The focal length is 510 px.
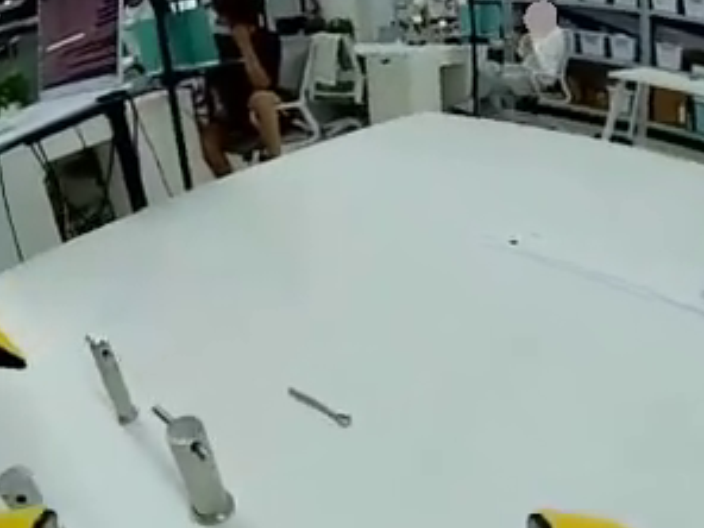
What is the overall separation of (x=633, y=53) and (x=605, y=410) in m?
5.14

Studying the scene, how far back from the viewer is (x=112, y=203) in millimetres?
2208

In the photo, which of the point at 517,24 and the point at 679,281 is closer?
the point at 679,281

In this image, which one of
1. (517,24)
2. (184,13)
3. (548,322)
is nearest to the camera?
(548,322)

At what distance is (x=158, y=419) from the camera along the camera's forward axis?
0.31 m

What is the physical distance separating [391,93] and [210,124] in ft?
5.22

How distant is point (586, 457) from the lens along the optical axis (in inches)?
10.45

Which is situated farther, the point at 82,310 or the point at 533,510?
the point at 82,310

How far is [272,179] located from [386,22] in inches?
217.60

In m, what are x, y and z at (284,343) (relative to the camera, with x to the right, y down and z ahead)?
(-0.052, 0.061, 0.384)

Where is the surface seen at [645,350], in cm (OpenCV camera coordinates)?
(23.7, 6.3, 35.0)

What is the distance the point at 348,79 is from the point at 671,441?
3.49 meters

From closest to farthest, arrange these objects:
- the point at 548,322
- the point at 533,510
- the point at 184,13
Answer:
the point at 533,510 < the point at 548,322 < the point at 184,13

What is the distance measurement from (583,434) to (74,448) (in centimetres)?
33.1

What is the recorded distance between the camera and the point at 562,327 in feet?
1.27

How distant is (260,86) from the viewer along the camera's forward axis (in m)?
2.20

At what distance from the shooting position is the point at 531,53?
3.96m

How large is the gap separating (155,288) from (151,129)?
1.80 m

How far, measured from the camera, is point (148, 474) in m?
0.27

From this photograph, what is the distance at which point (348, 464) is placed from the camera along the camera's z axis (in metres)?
0.28

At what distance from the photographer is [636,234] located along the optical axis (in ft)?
1.78

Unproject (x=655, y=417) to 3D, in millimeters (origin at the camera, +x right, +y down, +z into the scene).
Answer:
(211, 97, 287)
